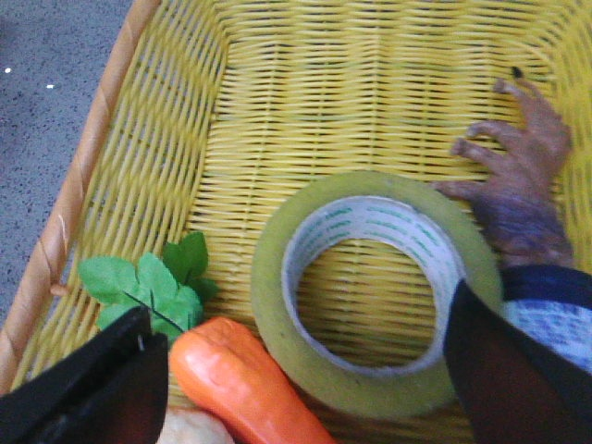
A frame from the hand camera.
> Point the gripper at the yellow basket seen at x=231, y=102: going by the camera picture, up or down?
Up.
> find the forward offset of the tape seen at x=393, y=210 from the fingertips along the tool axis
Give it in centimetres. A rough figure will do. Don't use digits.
Twelve centimetres.
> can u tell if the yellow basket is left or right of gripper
Left.
